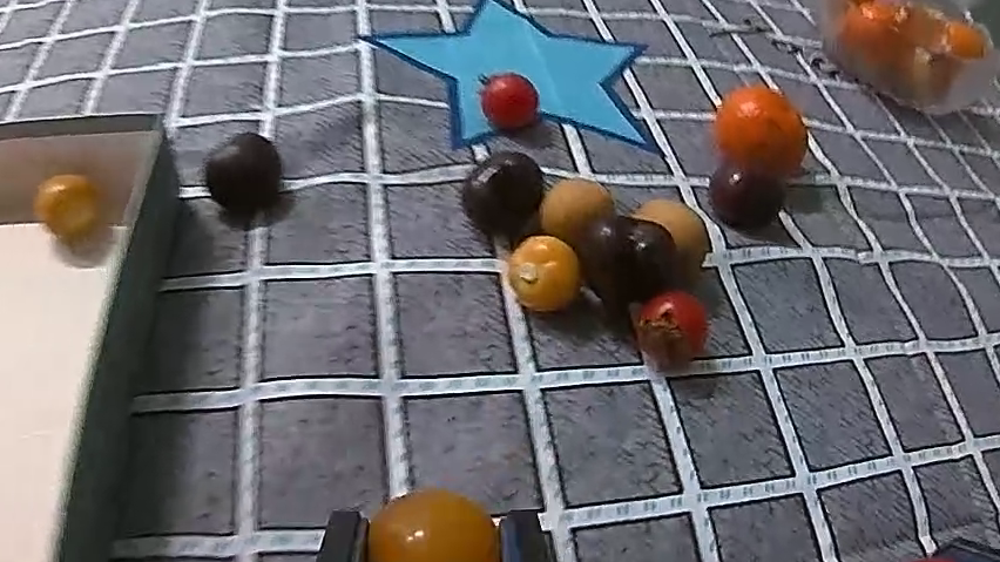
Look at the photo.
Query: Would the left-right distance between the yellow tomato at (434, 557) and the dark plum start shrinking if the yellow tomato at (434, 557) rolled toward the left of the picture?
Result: yes
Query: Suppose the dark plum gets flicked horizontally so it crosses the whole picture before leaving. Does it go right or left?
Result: right
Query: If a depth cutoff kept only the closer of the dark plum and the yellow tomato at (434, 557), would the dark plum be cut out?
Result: yes
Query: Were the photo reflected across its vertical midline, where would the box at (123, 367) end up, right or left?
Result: right
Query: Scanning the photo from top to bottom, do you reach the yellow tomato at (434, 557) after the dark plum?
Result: yes
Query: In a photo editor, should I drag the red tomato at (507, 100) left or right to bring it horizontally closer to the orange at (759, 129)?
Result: right
